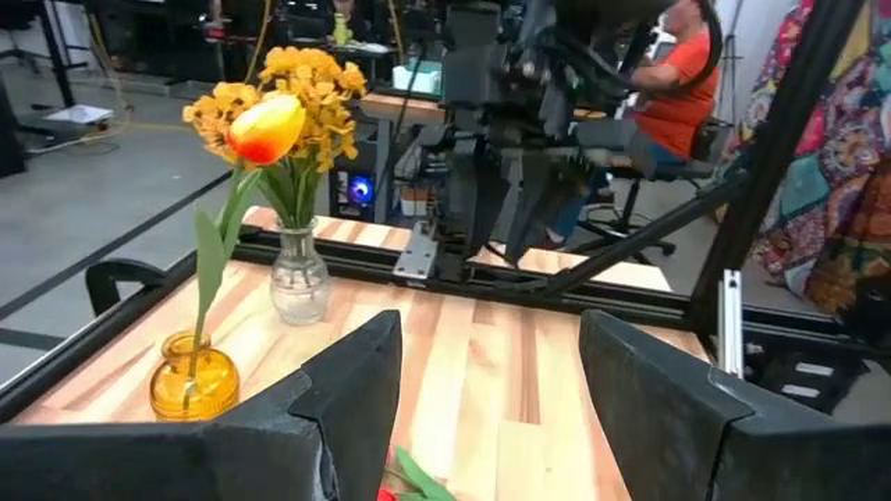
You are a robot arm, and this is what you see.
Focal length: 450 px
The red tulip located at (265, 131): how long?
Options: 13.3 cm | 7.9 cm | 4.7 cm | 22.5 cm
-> 4.7 cm
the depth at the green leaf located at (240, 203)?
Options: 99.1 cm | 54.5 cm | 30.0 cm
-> 30.0 cm
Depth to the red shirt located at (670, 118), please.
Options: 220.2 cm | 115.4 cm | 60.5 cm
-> 220.2 cm
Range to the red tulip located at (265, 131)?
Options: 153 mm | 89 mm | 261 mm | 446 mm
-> 261 mm
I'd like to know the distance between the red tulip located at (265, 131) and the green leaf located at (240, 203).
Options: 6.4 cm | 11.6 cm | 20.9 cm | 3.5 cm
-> 6.4 cm
